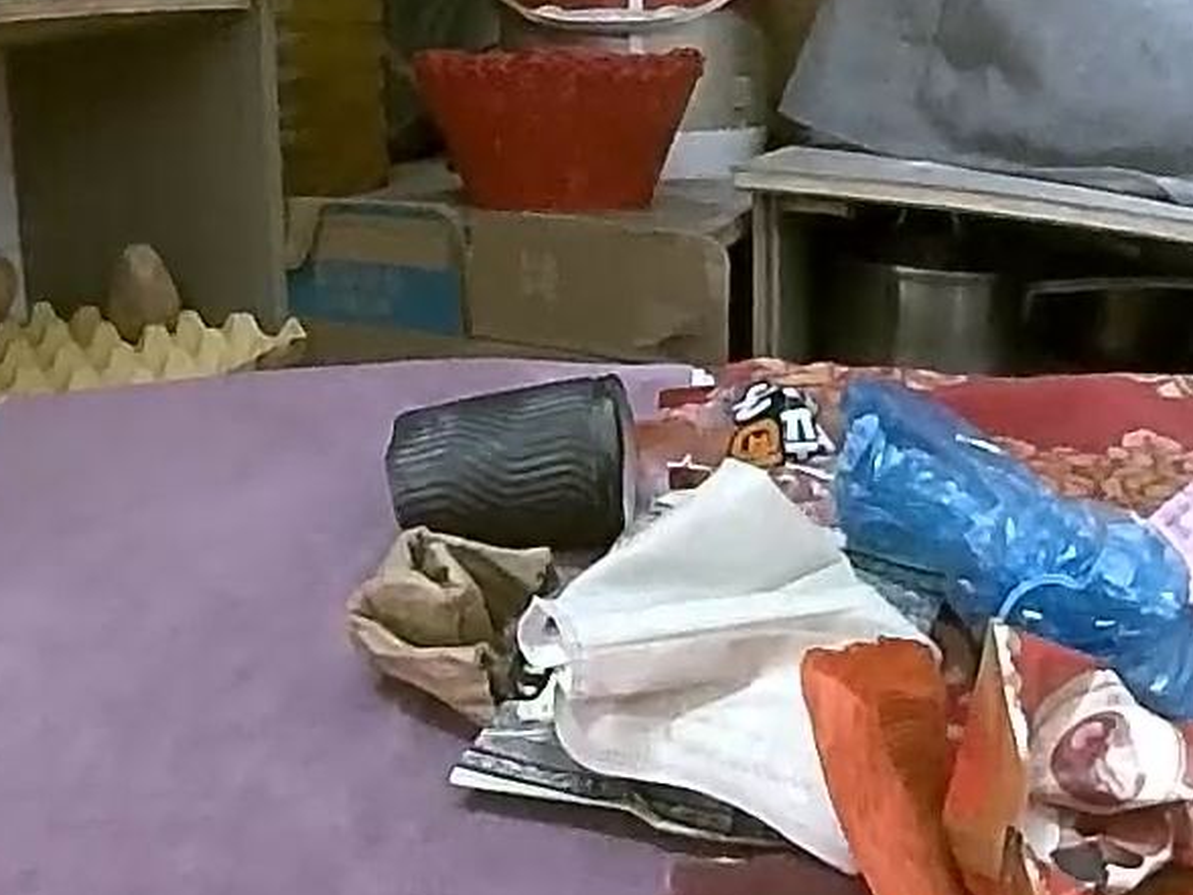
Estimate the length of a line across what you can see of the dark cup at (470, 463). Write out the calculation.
Physical size: about 7.7 cm
Opposite edges: (386, 463), (625, 463)
Apparent size = 625 - 386 = 239 px
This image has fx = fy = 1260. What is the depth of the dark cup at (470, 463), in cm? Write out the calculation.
Depth = focal length * physical size / apparent size = 1260 * 7.7 / 239 = 40.6 cm
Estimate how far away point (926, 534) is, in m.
0.312
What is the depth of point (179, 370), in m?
0.847
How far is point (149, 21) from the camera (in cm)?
81.5
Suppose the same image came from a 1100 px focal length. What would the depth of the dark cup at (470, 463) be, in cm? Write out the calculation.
Depth = focal length * physical size / apparent size = 1100 * 7.7 / 239 = 35.4 cm
